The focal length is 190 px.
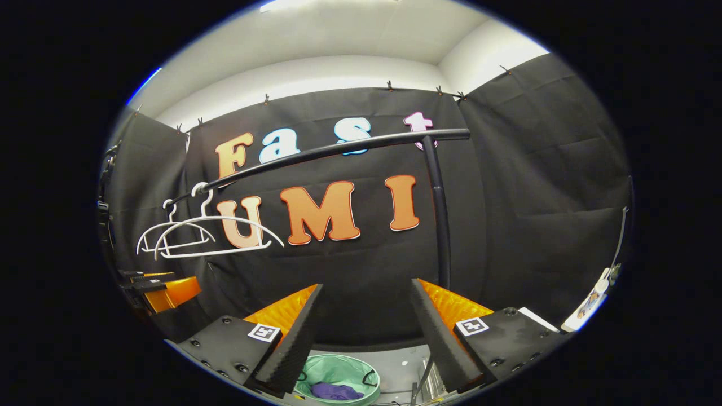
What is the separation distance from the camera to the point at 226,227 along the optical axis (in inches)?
32.43

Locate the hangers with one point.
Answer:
(214, 250)

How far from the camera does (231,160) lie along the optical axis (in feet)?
2.68

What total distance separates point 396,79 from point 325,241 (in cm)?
162.8

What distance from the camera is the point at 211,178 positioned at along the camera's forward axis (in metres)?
0.78

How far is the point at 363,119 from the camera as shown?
0.96 metres

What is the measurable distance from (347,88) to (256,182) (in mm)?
895

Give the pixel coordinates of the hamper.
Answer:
[350, 369]

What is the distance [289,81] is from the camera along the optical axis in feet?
3.33

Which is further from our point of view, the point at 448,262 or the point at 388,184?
the point at 388,184

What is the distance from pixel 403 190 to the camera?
3.134 ft

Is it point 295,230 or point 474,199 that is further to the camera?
point 474,199

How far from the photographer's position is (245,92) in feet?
2.97

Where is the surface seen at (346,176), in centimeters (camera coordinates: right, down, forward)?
(-8.1, -17.9, 91.3)

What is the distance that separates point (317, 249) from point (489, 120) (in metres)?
1.52

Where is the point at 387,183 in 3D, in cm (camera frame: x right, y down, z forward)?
(13.3, -14.4, 94.3)

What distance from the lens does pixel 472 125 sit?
1097mm

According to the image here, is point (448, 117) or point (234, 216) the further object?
point (448, 117)

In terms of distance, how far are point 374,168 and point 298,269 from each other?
736mm
